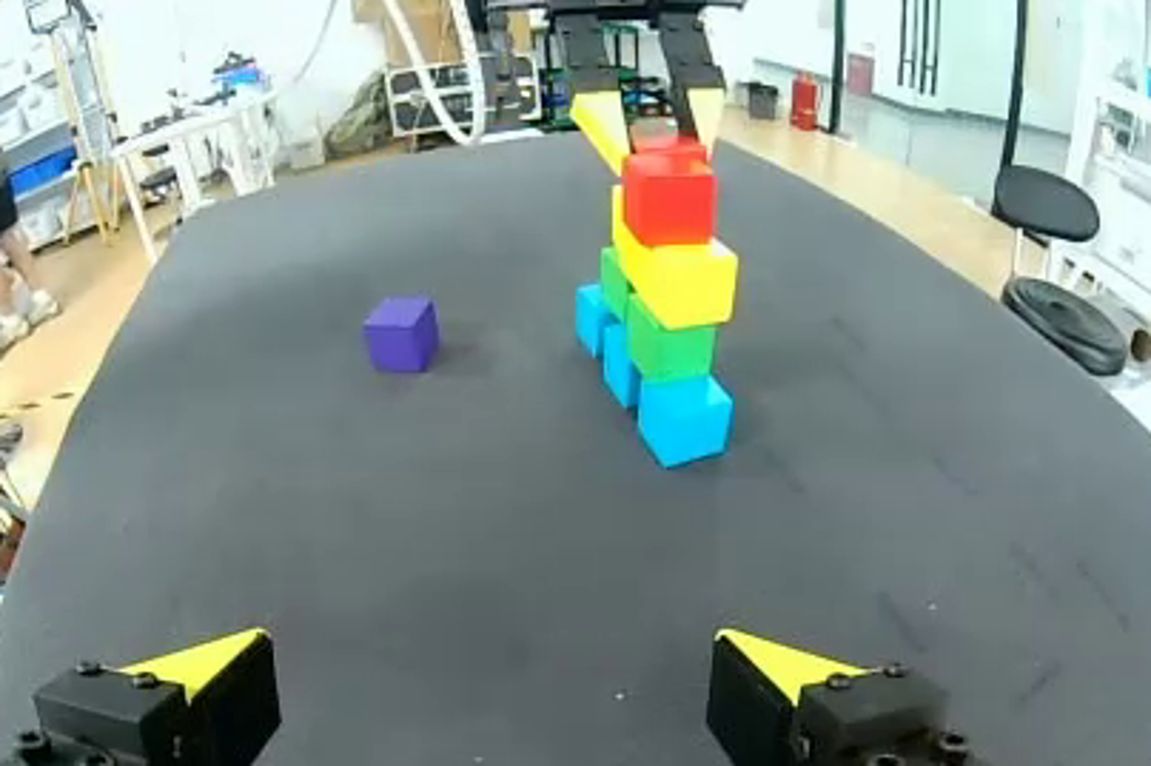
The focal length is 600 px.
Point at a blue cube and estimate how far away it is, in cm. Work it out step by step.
Pixel: (682, 420)
Edges: (639, 421), (730, 421)
Apparent size = 730 − 639 = 91 px
Actual size ≈ 4.0 cm
Depth = focal length × actual size ÷ apparent size = 600 × 4.0 ÷ 91 = 26.4 cm
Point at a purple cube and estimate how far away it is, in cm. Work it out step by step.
Pixel: (403, 323)
Edges: (401, 297), (401, 371)
Apparent size = 371 − 297 = 74 px
Actual size ≈ 4.1 cm
Depth = focal length × actual size ÷ apparent size = 600 × 4.1 ÷ 74 = 33.2 cm
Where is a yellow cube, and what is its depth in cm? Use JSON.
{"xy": [682, 280], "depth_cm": 22.0}
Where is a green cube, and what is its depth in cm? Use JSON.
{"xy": [662, 351], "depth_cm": 24.1}
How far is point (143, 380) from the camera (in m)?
0.350
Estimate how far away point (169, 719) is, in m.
0.062
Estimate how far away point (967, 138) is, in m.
2.735
